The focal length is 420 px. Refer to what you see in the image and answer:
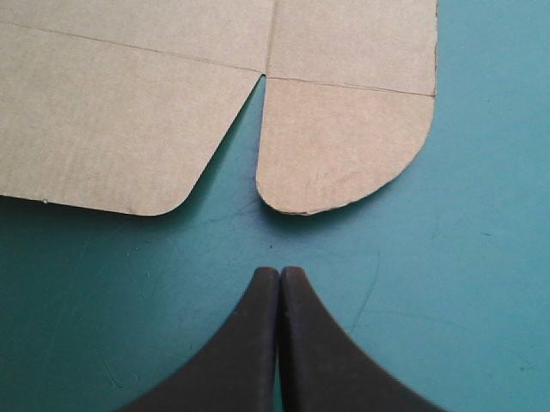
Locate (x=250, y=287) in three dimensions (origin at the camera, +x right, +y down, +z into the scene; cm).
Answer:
(-0.6, 2.5, 10.3)

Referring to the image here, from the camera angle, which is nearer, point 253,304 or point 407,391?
point 407,391

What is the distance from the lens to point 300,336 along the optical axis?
8.3 centimetres

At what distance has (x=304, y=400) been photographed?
62 mm

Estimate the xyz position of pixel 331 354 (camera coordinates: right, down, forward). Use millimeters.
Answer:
(10, 30, 76)

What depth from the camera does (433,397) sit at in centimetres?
16.0

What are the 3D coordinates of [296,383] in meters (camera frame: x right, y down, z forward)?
(0.004, 0.031, 0.068)

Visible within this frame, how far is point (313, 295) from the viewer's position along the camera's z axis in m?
0.100

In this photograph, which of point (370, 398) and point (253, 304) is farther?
point (253, 304)

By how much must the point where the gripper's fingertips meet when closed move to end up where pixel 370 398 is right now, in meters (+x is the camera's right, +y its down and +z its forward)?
(0.013, -0.001, -0.060)

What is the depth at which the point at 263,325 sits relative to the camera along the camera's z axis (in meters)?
0.086

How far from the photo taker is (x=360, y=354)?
78mm

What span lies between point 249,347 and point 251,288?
2.5cm

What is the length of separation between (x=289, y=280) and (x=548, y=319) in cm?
12.6

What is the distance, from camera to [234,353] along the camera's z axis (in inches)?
3.01

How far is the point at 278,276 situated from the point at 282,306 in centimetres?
1.3

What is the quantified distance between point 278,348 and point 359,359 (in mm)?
32

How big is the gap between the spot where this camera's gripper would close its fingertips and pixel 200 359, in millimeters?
50

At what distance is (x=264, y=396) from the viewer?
0.205 feet

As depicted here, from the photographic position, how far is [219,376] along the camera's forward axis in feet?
0.224
